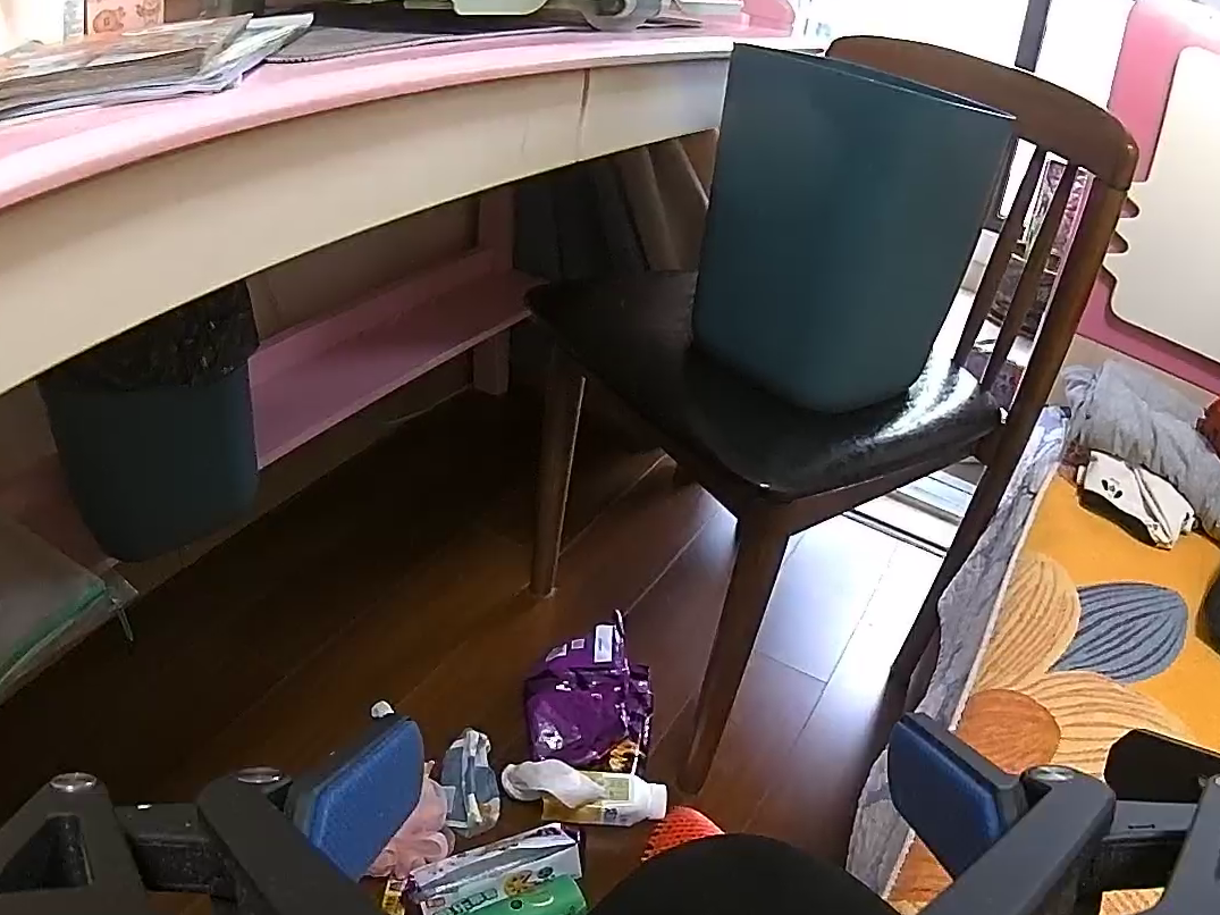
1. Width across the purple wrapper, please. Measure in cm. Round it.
14 cm
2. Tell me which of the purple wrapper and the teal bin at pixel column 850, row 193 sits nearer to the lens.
the teal bin
